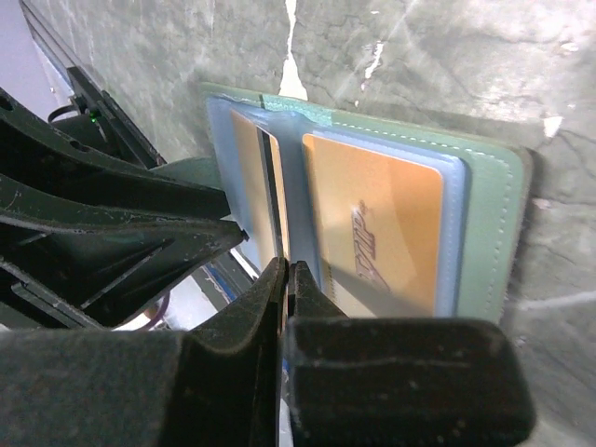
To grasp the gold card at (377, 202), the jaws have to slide right.
